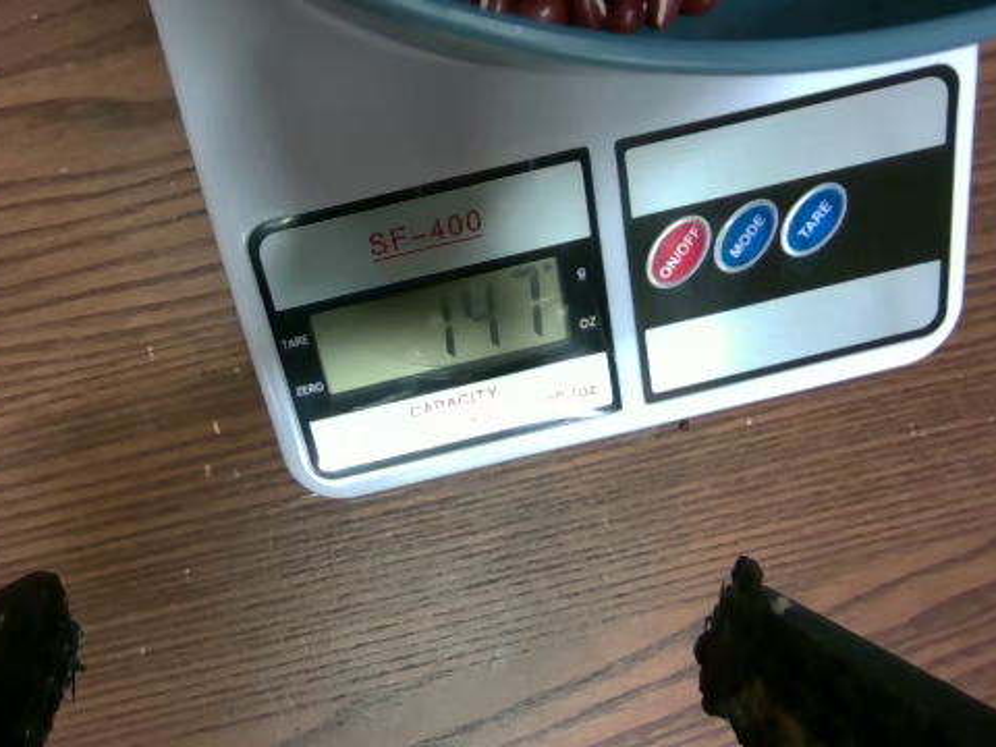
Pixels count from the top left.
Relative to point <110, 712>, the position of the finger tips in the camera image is higher.
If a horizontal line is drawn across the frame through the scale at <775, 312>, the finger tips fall below it.
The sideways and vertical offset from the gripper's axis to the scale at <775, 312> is 80 millimeters to the right and 21 millimeters up.
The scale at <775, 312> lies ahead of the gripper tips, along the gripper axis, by 65 millimeters.
